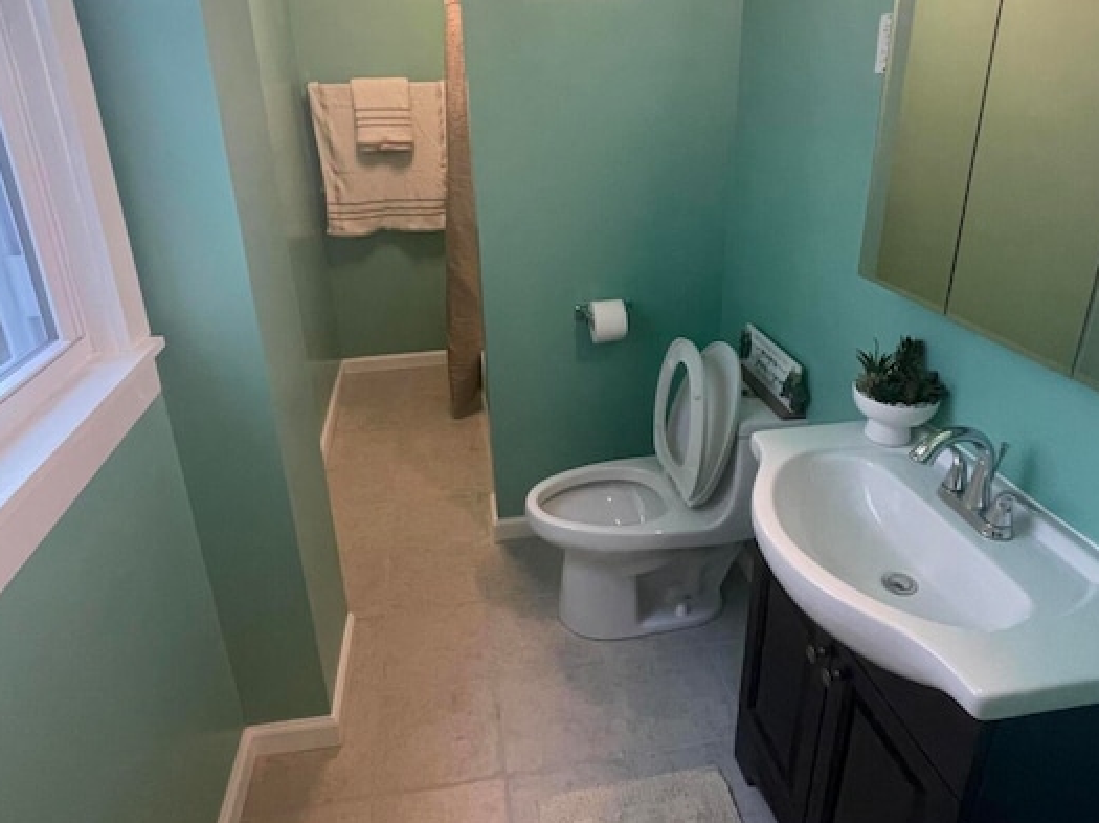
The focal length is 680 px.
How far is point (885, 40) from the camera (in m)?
1.345
